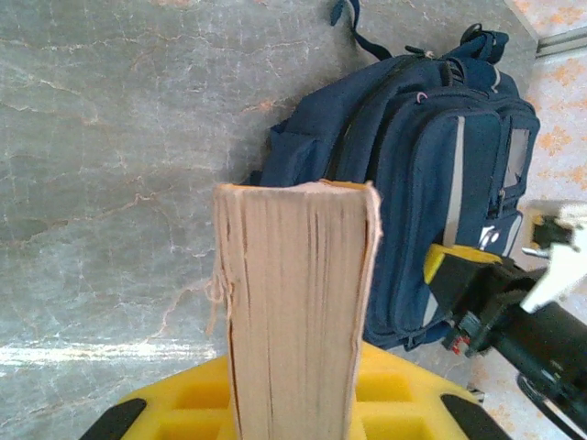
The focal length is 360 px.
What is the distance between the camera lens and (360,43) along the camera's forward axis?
42.2cm

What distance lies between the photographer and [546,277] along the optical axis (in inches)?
9.82

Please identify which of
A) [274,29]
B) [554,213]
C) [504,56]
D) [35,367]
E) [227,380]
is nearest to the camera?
[227,380]

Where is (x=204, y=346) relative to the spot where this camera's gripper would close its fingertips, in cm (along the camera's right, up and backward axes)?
(-8.4, -8.8, -25.6)

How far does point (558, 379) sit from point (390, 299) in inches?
5.81

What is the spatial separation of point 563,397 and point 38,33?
43.3cm

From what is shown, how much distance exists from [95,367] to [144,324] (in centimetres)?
4.8

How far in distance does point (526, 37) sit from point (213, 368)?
33.09 inches

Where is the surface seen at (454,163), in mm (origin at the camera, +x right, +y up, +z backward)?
(155, 54, -337)

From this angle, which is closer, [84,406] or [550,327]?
[550,327]

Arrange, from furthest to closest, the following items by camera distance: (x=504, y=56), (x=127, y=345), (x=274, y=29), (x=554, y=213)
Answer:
(x=504, y=56), (x=274, y=29), (x=127, y=345), (x=554, y=213)

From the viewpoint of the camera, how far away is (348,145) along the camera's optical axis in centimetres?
31.4

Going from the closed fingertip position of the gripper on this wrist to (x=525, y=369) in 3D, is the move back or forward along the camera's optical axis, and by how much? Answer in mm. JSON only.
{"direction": "forward", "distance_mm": 162}

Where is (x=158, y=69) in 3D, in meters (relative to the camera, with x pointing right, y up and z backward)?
(-0.108, 0.126, -0.296)

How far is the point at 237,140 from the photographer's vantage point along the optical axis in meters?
0.35

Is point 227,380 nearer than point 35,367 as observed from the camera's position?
Yes

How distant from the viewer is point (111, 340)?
29.9 cm

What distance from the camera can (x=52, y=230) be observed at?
0.27 meters

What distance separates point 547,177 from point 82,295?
32.17 inches

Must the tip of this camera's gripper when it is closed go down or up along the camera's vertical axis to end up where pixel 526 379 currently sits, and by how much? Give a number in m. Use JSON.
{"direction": "down", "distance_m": 0.081}

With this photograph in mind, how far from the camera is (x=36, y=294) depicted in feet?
0.87

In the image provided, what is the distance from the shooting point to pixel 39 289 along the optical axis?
265 millimetres

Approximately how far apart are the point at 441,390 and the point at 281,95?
0.35 metres

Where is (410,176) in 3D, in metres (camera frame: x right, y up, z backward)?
(0.107, 0.039, -0.318)

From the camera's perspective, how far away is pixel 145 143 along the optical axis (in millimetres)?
297

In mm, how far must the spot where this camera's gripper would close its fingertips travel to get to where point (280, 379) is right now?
40

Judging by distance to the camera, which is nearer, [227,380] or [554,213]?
[227,380]
